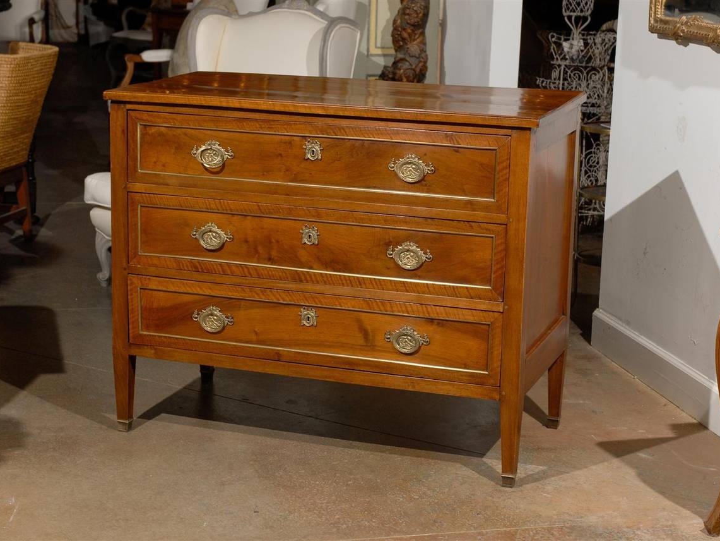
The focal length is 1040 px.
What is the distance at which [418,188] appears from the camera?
2.96 metres

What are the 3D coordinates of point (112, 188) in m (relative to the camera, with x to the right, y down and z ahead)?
(-0.77, -0.26, 3.25)

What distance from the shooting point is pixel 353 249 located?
3.05 m

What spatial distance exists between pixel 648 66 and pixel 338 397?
5.67 feet

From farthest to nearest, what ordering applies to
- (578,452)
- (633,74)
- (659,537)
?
(633,74)
(578,452)
(659,537)

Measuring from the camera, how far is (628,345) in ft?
13.8

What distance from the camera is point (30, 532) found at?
9.32 feet

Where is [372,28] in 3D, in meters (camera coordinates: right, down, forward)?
(0.09, -1.79, 7.73)

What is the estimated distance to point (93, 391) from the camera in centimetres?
386

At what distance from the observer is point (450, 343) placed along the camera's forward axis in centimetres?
303

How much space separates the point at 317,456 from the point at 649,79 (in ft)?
6.35

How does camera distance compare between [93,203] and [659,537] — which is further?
[93,203]

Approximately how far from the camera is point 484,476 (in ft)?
10.6

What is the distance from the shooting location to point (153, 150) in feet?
10.4

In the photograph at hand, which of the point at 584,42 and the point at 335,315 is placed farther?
the point at 584,42

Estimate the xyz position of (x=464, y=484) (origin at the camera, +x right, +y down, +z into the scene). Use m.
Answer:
(0.32, 0.65, 3.17)

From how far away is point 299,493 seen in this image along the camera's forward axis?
3094mm

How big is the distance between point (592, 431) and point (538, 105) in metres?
1.19

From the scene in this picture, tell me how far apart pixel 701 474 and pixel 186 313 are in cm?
169

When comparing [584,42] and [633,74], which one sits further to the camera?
[584,42]

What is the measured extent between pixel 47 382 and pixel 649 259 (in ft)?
7.74

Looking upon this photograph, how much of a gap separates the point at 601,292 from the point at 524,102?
1.54 m

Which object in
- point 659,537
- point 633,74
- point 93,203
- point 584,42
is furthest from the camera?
point 584,42
